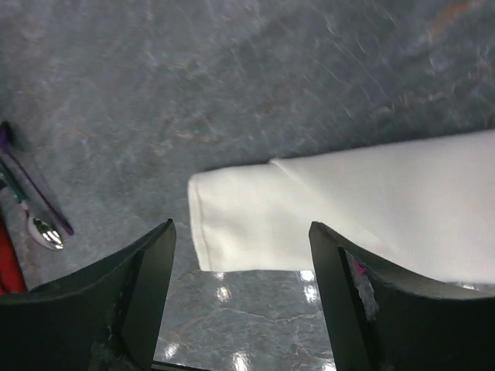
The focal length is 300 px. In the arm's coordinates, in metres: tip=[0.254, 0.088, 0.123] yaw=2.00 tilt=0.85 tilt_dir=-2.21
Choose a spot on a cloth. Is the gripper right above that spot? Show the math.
Cloth: at (411, 201)
Where the gripper would land: (301, 198)
Gap right in the picture ≈ 0.074 m
Gap up in the picture ≈ 0.005 m
Picture right, in the arm's axes = (cos(yaw), sin(yaw)) = (cos(2.00), sin(2.00)) = (-0.416, 0.909)
Picture up, in the arm's axes = (-sin(yaw), cos(yaw)) = (-0.909, -0.416)
Move = gap right * picture right + gap up * picture up = 0.074 * (-0.416, 0.909) + 0.005 * (-0.909, -0.416) = (-0.035, 0.065) m
Target = tip + move = (0.254, 0.088) + (-0.035, 0.065) = (0.219, 0.153) m
Distance to move = sqrt((-0.035)^2 + 0.065^2) = 0.074 m
Lined up (within 0.02 m)? 0.074 >= 0.02, so no
